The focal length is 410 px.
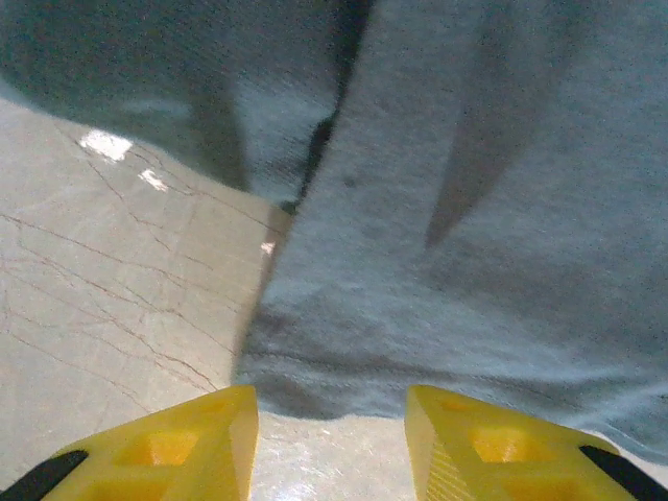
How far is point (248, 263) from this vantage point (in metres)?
0.10

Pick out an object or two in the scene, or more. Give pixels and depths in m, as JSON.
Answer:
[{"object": "t-shirt", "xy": [470, 209], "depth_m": 0.093}]

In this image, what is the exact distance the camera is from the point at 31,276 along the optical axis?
0.09 meters

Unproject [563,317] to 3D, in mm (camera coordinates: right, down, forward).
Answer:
(64, 18, 111)

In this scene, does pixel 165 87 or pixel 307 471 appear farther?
pixel 307 471

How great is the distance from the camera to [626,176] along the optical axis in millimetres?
92

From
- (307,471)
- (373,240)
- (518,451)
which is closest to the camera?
(518,451)

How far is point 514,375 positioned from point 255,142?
99 mm

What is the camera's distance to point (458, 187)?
3.54 inches

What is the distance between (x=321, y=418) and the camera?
4.94 inches

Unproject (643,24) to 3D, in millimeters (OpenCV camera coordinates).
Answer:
(59, -42, 76)

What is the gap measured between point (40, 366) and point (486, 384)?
0.412 feet

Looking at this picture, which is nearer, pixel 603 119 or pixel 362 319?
pixel 603 119

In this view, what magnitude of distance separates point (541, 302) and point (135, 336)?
4.20 inches

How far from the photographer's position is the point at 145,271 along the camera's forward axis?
0.312ft

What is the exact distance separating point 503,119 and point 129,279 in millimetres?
90

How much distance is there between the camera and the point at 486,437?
0.07m

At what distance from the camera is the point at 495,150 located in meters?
0.09
